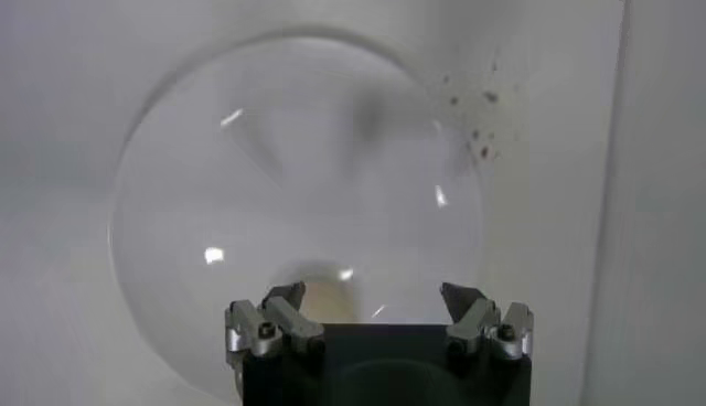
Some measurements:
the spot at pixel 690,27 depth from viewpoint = 33.0 cm
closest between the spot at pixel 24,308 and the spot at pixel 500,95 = The spot at pixel 24,308
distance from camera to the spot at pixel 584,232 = 39.8 cm
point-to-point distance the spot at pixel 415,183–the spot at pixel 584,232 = 20.9 cm
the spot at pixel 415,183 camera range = 34.5 cm
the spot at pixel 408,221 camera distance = 34.9 cm
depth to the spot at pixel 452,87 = 35.5 cm
